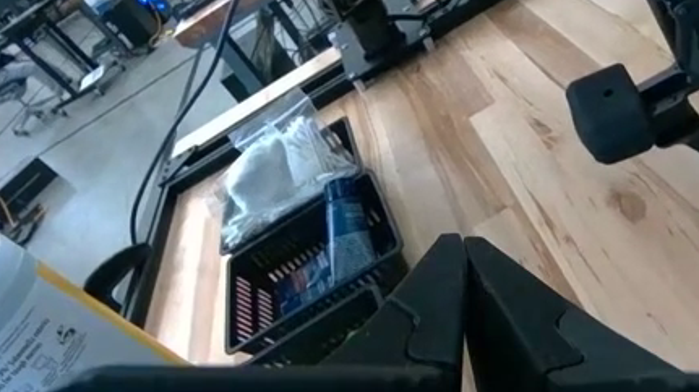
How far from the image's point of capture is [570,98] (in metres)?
0.327

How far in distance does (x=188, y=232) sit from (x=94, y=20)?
526.8 cm

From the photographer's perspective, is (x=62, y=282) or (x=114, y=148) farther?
(x=114, y=148)

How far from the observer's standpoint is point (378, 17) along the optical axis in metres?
0.671

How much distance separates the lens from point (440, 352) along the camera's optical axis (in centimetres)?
6.1

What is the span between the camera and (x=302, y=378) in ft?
0.115

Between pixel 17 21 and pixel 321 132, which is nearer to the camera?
pixel 321 132

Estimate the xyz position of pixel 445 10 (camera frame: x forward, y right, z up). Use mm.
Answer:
(680, 127, 247)

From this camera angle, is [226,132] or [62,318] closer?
[62,318]

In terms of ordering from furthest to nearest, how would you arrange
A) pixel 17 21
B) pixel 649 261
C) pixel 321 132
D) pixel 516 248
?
pixel 17 21 > pixel 321 132 > pixel 516 248 > pixel 649 261

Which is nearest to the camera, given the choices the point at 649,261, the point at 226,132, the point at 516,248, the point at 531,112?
the point at 649,261

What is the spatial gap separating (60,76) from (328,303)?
573.2 cm

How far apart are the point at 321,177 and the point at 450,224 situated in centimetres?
12.7

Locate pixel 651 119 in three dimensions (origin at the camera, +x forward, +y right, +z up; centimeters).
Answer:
(28.6, 17.6, 4.5)

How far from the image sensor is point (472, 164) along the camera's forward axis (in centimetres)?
47.5

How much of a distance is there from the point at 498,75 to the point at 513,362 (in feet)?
1.730

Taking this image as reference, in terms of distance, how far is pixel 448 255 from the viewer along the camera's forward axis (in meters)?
0.091

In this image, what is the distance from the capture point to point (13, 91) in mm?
5188

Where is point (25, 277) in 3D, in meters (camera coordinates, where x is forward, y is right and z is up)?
(0.328, -0.186, -0.047)

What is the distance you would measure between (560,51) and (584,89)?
0.229m

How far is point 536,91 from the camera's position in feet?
1.628

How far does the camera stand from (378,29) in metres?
0.678

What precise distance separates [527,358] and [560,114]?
43.9 centimetres
